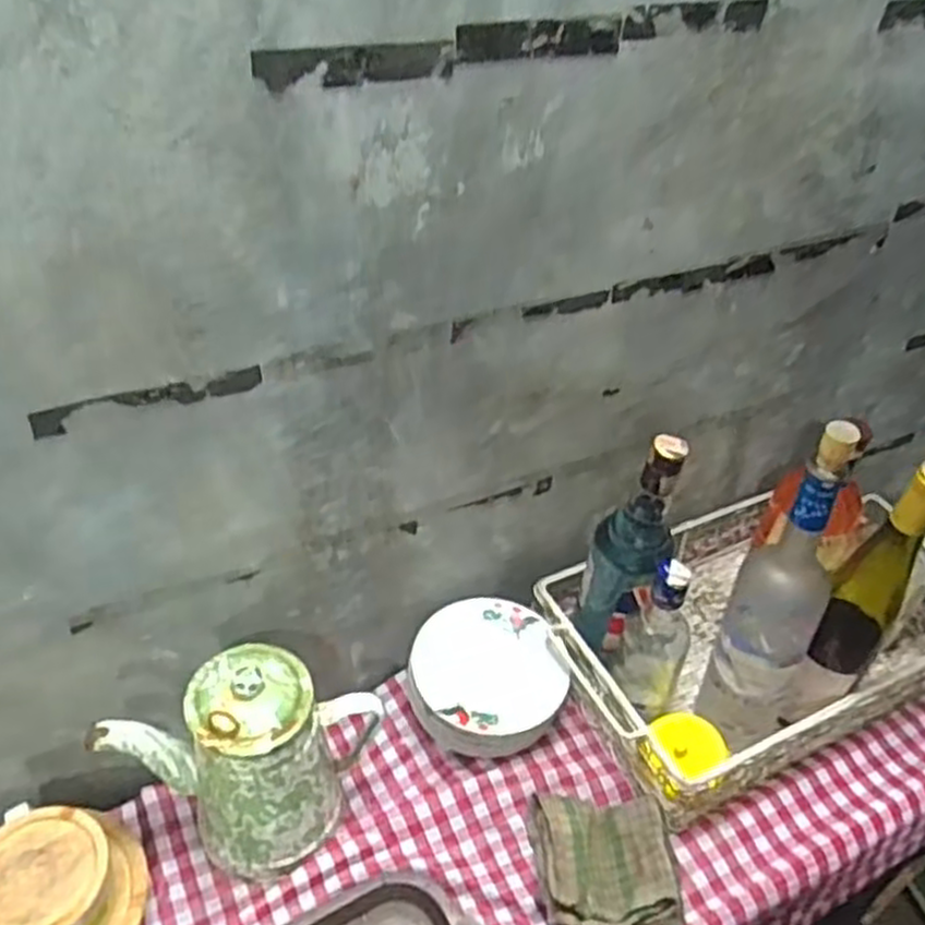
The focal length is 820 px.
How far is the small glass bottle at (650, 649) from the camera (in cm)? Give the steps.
Endpoints: (681, 562), (635, 709)
Real size ≈ 14.2 cm
Apparent size = √((681 − 635)² + (709 − 562)²) = 154 px
Depth = focal length × real size / apparent size = 820 × 14.2 / 154 = 75.6 cm
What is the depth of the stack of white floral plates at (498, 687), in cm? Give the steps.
Endpoints: (406, 677), (570, 677)
Real size ≈ 16.1 cm
Apparent size = 570 − 406 = 164 px
Depth = focal length × real size / apparent size = 820 × 16.1 / 164 = 80.5 cm
